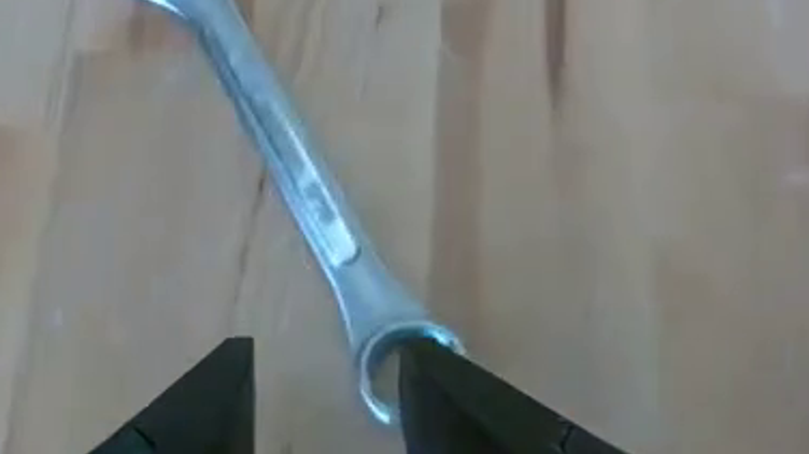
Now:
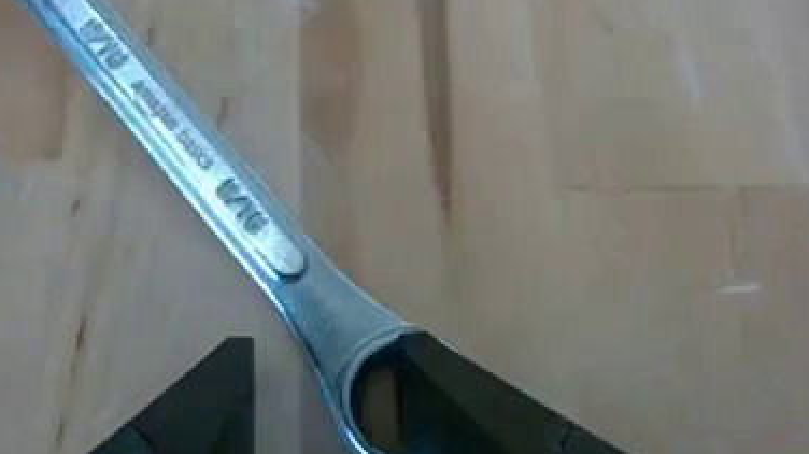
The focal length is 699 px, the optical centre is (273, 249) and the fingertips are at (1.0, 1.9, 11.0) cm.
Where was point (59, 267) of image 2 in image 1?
[231, 185]
